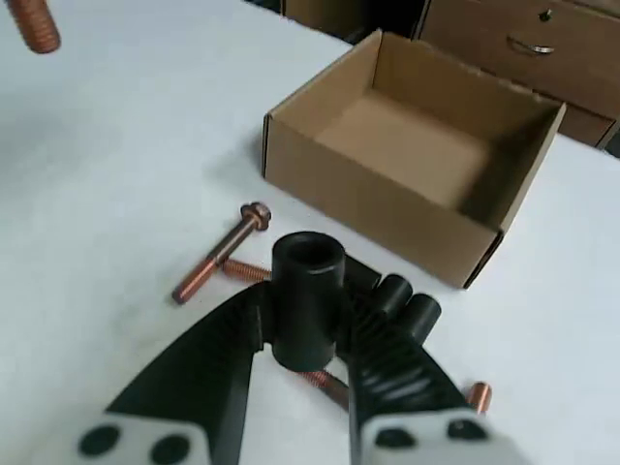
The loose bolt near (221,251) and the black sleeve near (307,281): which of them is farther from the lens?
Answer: The loose bolt is further away.
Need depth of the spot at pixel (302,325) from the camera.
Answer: Looks like 12.3 centimetres.
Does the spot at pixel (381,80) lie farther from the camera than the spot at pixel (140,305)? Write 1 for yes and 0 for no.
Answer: 1
